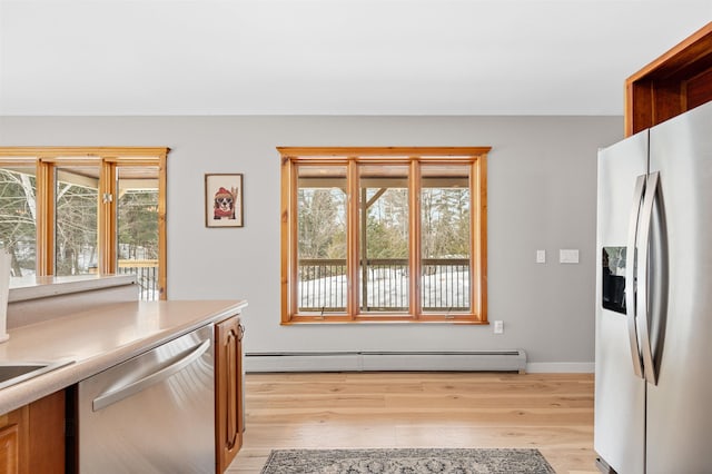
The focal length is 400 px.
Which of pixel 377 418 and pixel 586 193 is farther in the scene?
pixel 586 193

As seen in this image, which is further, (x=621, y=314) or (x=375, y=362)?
(x=375, y=362)

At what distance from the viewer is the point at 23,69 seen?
2.85 metres

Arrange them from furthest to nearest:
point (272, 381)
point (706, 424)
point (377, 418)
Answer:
point (272, 381) → point (377, 418) → point (706, 424)

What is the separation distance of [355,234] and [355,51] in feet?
5.78

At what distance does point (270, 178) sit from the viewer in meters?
3.82

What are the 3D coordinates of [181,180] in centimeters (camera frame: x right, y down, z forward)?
(-165, -53, 382)

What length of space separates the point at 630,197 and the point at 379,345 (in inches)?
99.8

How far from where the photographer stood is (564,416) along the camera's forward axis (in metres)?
2.83

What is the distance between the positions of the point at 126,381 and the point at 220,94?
268 cm

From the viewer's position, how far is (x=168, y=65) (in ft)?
9.18

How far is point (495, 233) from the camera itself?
3.80m

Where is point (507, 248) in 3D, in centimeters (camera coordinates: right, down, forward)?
(143, 11, 379)

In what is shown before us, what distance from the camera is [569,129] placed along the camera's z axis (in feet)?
12.5

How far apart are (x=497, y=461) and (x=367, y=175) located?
2624 mm

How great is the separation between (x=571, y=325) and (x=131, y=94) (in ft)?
14.4

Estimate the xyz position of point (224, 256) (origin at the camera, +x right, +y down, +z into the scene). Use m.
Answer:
(-1.25, 0.19, 3.82)

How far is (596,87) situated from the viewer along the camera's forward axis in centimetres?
317

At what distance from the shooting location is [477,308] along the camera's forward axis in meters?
3.85

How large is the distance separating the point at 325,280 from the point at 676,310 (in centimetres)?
289

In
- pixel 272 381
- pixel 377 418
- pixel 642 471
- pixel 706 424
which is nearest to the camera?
pixel 706 424

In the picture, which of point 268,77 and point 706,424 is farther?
point 268,77

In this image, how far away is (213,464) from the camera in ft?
6.17
